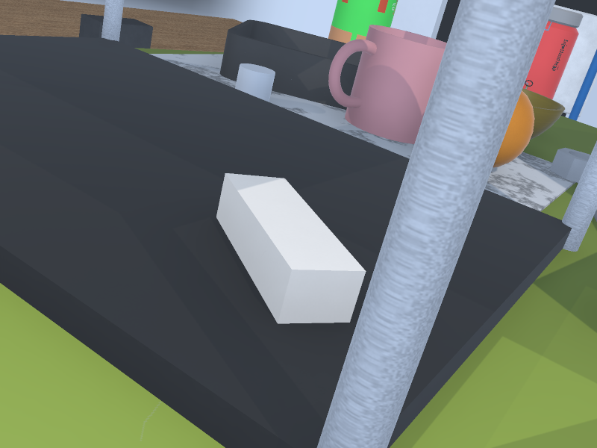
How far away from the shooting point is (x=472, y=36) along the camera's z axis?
11.4cm

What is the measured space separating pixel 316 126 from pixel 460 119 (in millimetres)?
371

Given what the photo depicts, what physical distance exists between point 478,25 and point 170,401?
13.9cm

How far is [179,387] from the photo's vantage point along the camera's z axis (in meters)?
0.19

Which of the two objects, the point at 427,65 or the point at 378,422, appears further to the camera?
the point at 427,65

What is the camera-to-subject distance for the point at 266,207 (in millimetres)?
259

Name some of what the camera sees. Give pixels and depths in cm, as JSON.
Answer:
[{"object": "nut", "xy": [569, 163], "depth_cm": 57.0}, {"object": "mug", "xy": [389, 81], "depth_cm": 53.9}]

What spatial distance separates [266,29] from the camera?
745 mm

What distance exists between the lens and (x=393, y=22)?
227.0 cm

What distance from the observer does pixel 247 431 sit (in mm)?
178

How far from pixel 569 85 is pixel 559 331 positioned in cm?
202.9

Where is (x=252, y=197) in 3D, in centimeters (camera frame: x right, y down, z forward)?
(-1.9, -1.1, 26.5)

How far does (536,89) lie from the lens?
2.317ft

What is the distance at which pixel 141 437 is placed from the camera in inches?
7.10

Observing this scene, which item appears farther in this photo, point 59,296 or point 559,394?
point 559,394

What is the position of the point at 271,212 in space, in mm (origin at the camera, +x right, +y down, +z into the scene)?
(-11, -5, 255)

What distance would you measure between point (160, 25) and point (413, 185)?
212.21 inches

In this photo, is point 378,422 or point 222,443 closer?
point 378,422
